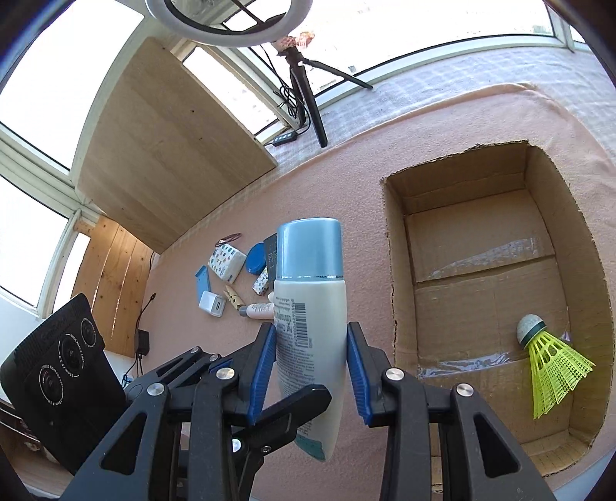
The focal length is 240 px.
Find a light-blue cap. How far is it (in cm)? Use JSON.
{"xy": [310, 250], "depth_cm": 10.8}
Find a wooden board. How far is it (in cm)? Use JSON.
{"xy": [162, 147], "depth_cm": 39.9}
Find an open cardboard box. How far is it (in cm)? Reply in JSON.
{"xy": [397, 270], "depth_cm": 17.7}
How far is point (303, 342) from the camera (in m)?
0.104
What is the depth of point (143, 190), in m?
0.491
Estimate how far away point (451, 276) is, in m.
0.191
